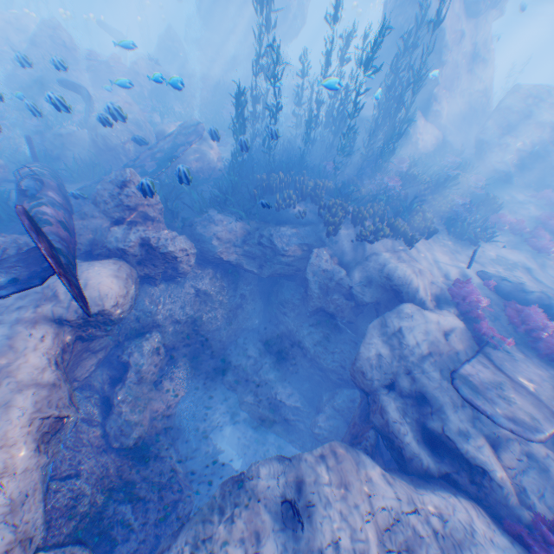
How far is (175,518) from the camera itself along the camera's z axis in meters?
7.75

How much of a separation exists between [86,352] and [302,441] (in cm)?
893

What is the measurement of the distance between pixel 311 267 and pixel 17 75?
74.7ft

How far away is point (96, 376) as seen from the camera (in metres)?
8.09

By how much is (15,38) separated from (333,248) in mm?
30943

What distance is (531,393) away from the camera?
252 inches

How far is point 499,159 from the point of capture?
1677 centimetres

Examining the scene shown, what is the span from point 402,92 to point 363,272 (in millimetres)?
8521

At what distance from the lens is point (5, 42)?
21703 millimetres

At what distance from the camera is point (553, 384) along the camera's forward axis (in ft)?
22.7

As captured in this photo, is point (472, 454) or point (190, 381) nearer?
point (472, 454)

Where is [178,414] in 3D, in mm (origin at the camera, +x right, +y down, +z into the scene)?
(-4575, 6389, 12898)

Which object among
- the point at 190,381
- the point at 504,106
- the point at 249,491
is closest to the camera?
the point at 249,491

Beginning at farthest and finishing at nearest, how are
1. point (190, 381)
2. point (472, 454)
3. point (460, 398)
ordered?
point (190, 381)
point (460, 398)
point (472, 454)

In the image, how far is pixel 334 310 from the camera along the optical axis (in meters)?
10.6

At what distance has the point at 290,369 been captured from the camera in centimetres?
1288

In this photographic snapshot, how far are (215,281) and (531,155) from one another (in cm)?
2032

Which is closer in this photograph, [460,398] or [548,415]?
[548,415]

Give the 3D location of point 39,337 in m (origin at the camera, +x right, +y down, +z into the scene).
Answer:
(-4.97, 1.26, 5.79)

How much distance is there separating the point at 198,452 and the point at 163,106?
22780 millimetres

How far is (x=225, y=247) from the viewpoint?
34.3 ft

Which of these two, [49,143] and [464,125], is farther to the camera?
[464,125]

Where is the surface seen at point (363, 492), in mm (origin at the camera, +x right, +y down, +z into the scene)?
(1759, 4350, 5602)
